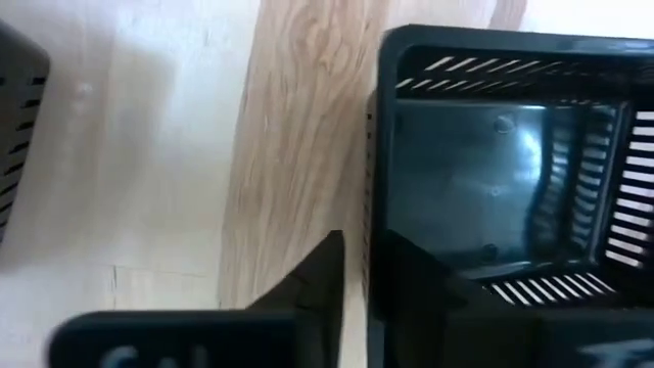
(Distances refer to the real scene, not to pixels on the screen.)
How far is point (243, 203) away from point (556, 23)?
0.520ft

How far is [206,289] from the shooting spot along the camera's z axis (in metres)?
0.138

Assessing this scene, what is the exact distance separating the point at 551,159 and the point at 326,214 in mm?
108

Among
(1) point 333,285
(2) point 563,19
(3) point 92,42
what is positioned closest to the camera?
(1) point 333,285

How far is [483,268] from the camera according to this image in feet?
0.514

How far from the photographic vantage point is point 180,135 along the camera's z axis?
12.2 cm

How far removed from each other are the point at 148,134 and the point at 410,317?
0.352 feet

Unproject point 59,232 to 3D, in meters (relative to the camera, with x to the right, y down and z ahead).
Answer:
(-0.099, 0.017, 0.120)

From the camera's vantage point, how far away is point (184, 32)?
0.115 m

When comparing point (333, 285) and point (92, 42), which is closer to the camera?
point (333, 285)

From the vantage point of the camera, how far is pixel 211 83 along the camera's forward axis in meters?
0.121

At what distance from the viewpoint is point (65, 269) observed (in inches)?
4.86

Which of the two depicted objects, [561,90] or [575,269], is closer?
[561,90]

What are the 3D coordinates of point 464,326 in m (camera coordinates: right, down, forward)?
(0.021, 0.022, 0.051)

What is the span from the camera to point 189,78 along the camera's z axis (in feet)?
0.389

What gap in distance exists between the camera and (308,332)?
39 millimetres

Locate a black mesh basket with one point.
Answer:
(500, 163)
